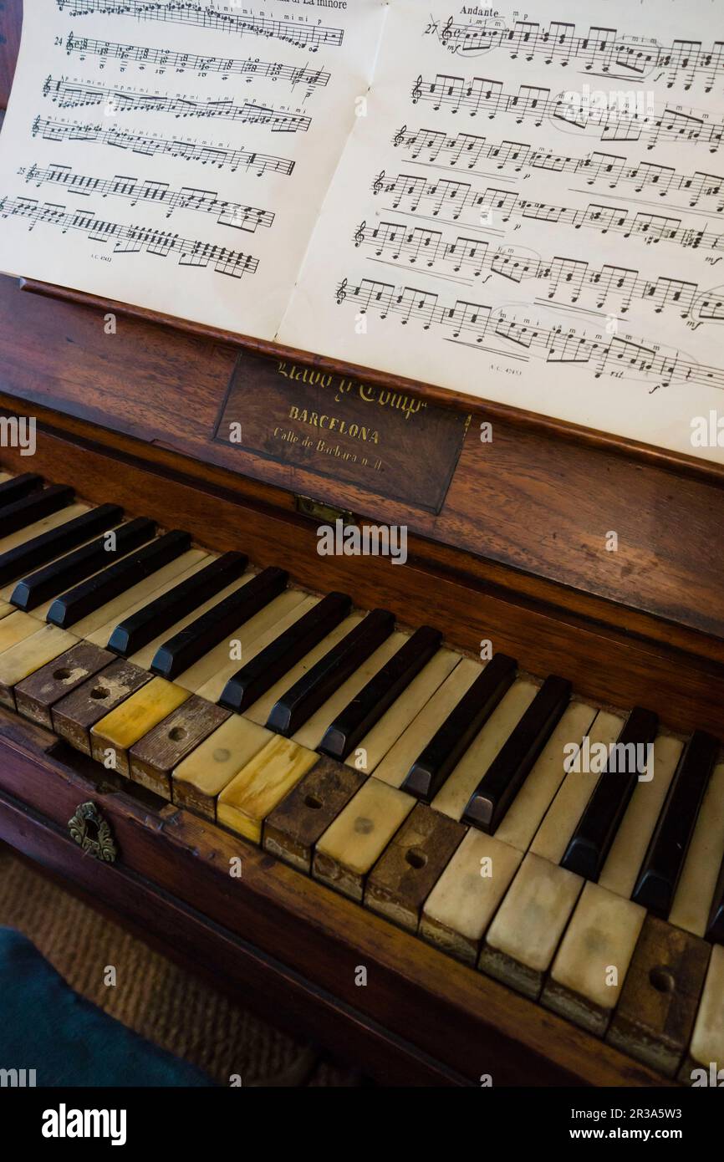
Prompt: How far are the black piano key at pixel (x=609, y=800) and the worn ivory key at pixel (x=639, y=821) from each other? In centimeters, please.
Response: approximately 1.7 centimeters

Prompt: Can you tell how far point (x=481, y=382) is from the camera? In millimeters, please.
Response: approximately 424 millimeters

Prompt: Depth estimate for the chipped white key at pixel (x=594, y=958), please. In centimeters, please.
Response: approximately 35.0 centimeters

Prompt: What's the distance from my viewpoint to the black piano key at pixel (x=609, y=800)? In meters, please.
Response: approximately 0.389 meters

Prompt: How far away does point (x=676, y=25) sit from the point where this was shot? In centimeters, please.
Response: approximately 40.3 centimeters

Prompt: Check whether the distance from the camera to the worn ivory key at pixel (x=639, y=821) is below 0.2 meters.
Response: no

